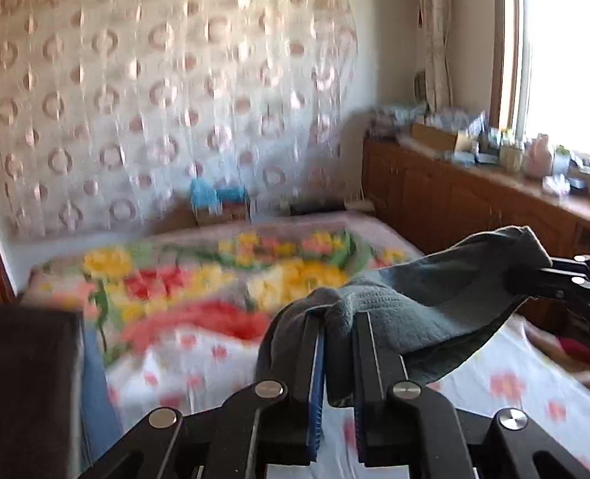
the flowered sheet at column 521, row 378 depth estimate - 0.33 m
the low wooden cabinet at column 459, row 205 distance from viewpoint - 1.53 m
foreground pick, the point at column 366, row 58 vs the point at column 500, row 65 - the point at column 500, row 65
